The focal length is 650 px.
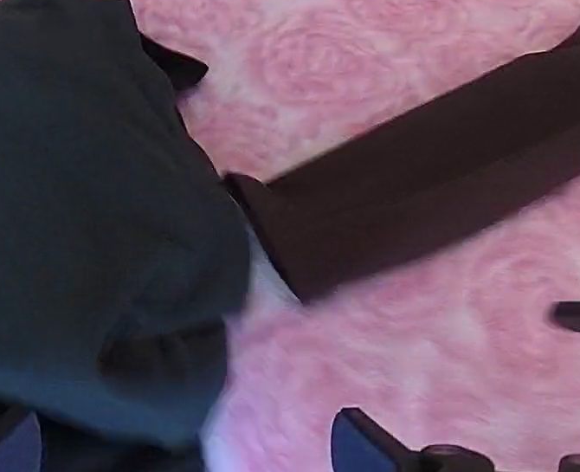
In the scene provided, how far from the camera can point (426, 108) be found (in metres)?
0.474

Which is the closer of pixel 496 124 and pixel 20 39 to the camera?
pixel 20 39

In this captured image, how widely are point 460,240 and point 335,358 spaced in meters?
0.117

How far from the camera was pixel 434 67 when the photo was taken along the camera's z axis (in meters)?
0.516

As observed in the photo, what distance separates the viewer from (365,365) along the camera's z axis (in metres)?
0.337

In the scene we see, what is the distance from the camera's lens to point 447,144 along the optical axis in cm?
45.1

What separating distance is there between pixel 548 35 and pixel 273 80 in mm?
265

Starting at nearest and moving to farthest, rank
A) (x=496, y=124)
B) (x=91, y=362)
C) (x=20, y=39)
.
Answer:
(x=91, y=362) → (x=20, y=39) → (x=496, y=124)

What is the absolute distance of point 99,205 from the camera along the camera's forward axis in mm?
295

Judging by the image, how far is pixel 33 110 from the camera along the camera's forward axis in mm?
312

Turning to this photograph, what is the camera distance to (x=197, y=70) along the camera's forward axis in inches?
19.04

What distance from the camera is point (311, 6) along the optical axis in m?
0.573

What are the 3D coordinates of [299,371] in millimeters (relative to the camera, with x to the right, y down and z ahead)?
(6, 71, 337)

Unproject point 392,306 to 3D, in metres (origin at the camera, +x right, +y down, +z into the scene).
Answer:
(0.058, 0.039, 0.362)

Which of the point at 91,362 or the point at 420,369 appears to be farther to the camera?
the point at 420,369

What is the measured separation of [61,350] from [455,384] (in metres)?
0.201

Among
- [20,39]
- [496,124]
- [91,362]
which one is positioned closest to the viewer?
[91,362]

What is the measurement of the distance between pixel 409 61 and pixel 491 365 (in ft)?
0.931

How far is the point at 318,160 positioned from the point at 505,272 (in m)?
0.148

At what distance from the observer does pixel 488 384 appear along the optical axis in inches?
12.90

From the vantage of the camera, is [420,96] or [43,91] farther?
[420,96]

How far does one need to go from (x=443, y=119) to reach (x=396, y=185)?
0.258 ft

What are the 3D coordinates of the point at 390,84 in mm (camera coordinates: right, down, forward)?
(82, -119, 501)
